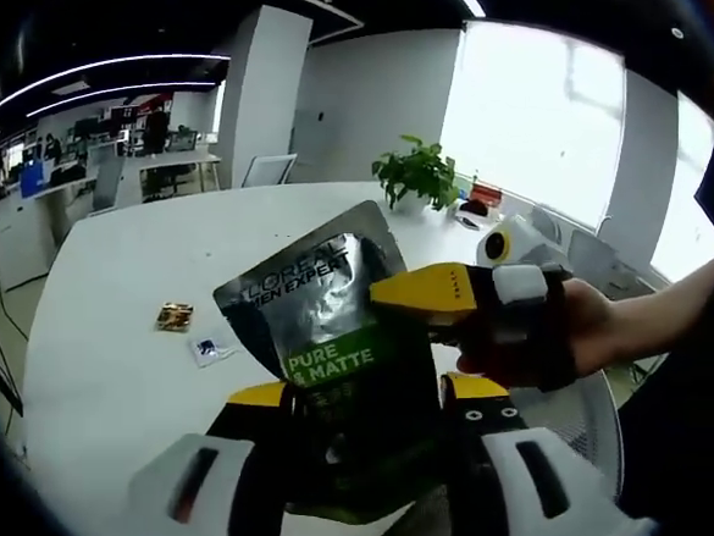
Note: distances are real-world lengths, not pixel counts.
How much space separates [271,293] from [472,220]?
134.9 cm

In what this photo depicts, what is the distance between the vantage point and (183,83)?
3794 millimetres

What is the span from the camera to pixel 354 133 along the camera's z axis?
288.3cm

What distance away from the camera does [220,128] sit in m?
2.504

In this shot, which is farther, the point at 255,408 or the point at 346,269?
the point at 346,269

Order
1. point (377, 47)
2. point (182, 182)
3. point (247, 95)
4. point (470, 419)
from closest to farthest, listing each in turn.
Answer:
point (470, 419), point (247, 95), point (377, 47), point (182, 182)

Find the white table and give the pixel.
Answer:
(115, 335)

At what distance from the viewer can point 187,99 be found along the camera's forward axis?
404.3 cm

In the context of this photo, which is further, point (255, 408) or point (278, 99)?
point (278, 99)

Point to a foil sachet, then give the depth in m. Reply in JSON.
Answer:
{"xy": [332, 324], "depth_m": 0.117}

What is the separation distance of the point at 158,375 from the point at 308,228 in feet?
1.933

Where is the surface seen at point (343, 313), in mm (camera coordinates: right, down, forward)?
(-6, 21, 118)

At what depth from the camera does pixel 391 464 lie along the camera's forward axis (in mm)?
87

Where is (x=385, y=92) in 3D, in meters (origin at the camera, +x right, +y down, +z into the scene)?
(0.315, -2.030, 2.473)

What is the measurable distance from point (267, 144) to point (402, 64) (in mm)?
1842

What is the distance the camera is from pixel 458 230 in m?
1.047

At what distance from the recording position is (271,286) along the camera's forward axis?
0.128m

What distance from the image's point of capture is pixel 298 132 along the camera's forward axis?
344.8 centimetres

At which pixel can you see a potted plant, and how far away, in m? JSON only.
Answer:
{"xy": [418, 173], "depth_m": 0.960}

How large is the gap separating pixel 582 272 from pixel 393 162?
1374 mm
